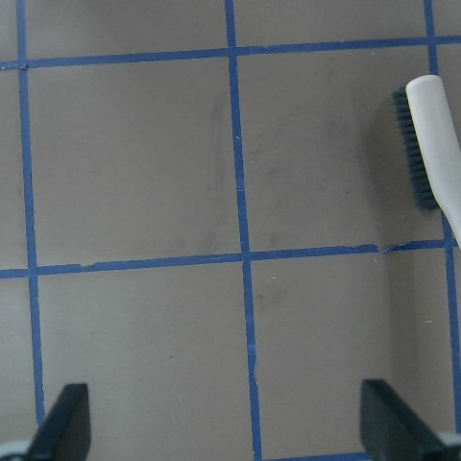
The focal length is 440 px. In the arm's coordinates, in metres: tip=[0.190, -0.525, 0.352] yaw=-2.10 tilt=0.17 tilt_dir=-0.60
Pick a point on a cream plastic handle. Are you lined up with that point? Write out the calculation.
Cream plastic handle: at (431, 115)
Where the gripper would land: (197, 305)
Gap right in the image ≈ 0.249 m
Gap up in the image ≈ 0.199 m
Image right, in the arm's axes = (cos(yaw), sin(yaw)) = (cos(-2.10), sin(-2.10)) = (-0.505, -0.863)
Image up, in the arm's axes = (-sin(yaw), cos(yaw)) = (0.863, -0.505)
Move = gap right * image right + gap up * image up = 0.249 * (-0.505, -0.863) + 0.199 * (0.863, -0.505) = (0.046, -0.315) m
New position = tip + move = (0.190, -0.525) + (0.046, -0.315) = (0.236, -0.840) m
Length of the move = sqrt(0.046^2 + (-0.315)^2) = 0.318 m
Lined up (within 0.02 m)? 0.318 >= 0.02, so no
